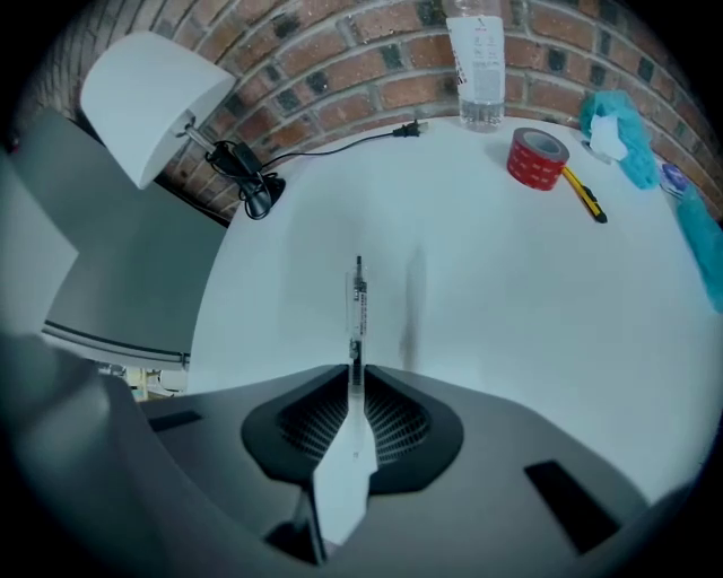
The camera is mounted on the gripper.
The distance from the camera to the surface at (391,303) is 0.147m.
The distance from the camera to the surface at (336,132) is 0.263m.
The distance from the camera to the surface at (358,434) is 0.122m.
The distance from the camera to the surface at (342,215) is 0.201m.
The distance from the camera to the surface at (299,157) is 0.307m.
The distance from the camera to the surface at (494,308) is 0.113m.
